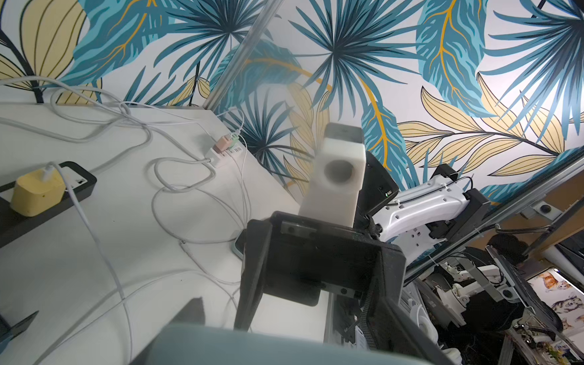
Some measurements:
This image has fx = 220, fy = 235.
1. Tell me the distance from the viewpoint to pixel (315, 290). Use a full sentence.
The estimated depth of pixel (315, 290) from the camera is 7.9 in.
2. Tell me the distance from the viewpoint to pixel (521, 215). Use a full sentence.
The estimated depth of pixel (521, 215) from the camera is 29.7 in.
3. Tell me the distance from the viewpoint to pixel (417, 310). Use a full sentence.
The estimated depth of pixel (417, 310) from the camera is 33.3 in.
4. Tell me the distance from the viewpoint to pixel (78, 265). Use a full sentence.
The estimated depth of pixel (78, 265) from the camera is 11.4 in.
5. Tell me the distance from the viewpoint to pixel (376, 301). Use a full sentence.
The estimated depth of pixel (376, 301) from the camera is 6.3 in.
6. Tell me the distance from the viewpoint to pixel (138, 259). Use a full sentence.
The estimated depth of pixel (138, 259) from the camera is 13.7 in.
